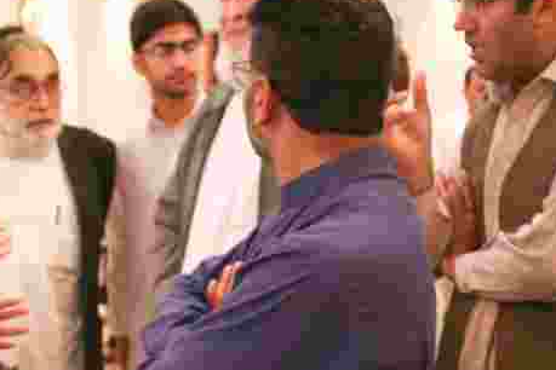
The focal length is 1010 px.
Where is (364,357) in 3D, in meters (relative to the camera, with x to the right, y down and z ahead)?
(0.09, 0.19, 1.14)

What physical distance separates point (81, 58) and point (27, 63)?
5.70 m

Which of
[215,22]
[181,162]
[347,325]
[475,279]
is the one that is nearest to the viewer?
[347,325]

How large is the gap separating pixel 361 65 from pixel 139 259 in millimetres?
1638

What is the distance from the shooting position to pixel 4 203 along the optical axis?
96.3 inches

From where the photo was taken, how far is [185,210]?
2.19 meters

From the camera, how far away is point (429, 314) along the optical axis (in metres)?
1.21

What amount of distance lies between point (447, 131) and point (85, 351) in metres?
2.89

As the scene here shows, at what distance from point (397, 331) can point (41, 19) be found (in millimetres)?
7799

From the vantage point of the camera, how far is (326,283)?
1.12 meters

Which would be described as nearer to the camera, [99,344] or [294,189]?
[294,189]

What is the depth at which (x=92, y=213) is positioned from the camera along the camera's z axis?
8.19ft

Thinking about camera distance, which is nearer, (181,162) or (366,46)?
(366,46)

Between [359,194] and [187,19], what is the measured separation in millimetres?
1572

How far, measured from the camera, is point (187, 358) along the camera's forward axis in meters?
1.18

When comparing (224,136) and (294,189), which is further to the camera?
(224,136)

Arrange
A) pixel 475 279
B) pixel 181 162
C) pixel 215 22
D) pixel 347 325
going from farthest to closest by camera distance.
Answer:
pixel 215 22 > pixel 181 162 > pixel 475 279 > pixel 347 325

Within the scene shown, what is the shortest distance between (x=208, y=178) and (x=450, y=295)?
52cm

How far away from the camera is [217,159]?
6.72 ft

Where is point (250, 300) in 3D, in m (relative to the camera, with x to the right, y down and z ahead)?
(-0.03, 0.13, 1.15)

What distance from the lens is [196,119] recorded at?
2153 mm

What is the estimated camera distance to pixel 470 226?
1.90 metres

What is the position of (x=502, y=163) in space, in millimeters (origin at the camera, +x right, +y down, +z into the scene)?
(396, -37, 1868)
